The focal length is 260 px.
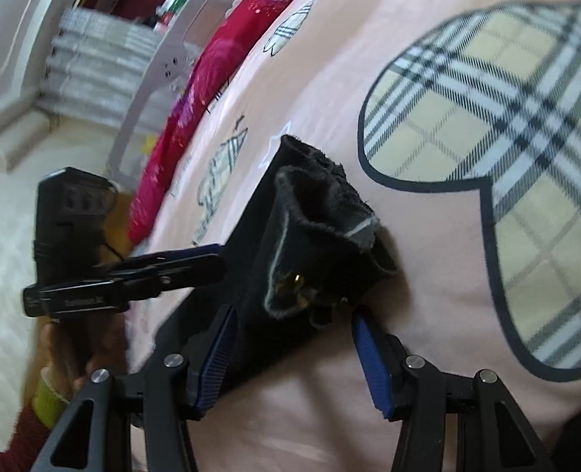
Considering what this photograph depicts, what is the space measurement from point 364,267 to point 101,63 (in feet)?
9.599

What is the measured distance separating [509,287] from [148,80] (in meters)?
2.012

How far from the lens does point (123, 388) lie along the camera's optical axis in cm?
6.0

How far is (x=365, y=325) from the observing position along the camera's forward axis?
0.313 ft

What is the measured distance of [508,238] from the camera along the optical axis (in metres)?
0.074

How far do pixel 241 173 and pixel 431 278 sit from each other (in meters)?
0.281

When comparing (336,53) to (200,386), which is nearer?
(200,386)

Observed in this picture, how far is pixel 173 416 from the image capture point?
49 mm

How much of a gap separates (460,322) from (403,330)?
0.026 m

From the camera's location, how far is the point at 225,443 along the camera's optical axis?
0.546ft

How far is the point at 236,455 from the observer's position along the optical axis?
0.150m

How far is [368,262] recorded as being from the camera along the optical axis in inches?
3.98

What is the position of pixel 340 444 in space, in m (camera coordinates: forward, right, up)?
(0.095, 0.024, -0.100)

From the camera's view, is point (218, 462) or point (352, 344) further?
point (218, 462)

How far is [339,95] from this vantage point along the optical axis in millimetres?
195

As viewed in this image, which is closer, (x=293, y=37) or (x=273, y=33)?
(x=293, y=37)

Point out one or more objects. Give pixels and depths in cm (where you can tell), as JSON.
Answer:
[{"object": "red floral blanket", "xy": [210, 89], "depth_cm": 83.9}, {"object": "pants", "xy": [296, 252]}]

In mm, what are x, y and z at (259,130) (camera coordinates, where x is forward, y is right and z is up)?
(335, -42, 143)
